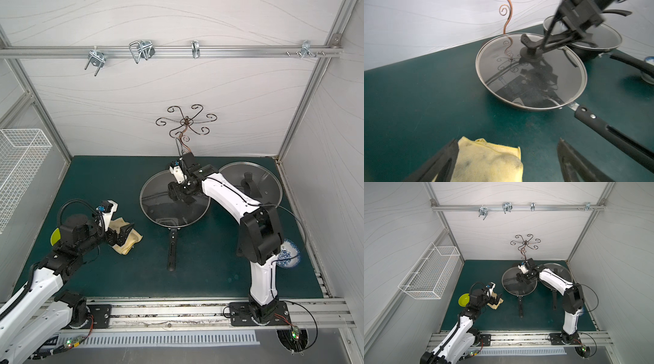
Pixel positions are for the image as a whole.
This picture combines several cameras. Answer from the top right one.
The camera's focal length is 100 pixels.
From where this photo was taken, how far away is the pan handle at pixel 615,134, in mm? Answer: approx. 173 mm
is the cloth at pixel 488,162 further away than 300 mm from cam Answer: no
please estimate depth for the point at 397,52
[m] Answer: approx. 0.396 m
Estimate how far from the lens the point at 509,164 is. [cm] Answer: approx. 19.5 cm
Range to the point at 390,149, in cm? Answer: approx. 23.0 cm
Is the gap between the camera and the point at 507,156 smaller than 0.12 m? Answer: no
